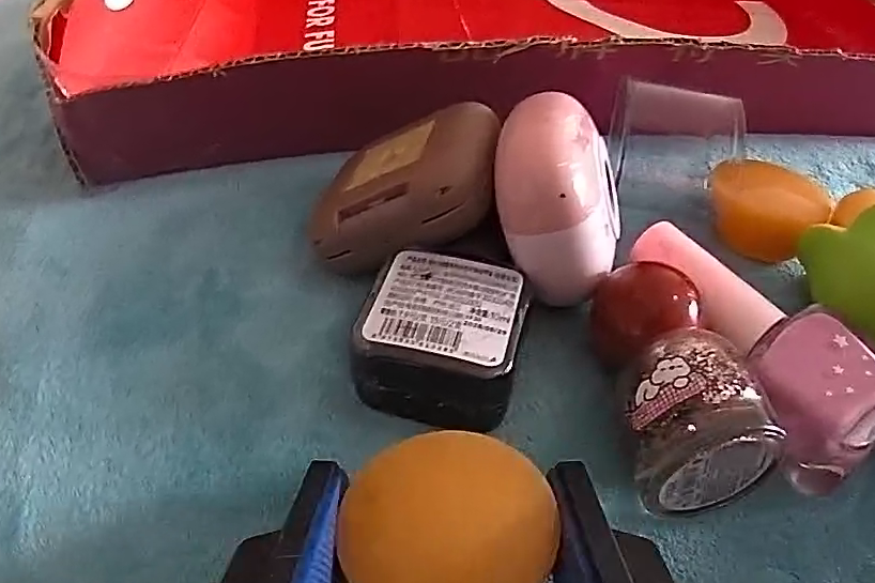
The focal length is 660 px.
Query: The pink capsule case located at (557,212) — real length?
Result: It measures roughly 5.1 cm.
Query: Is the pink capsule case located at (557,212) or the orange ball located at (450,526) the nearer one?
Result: Closer: the orange ball
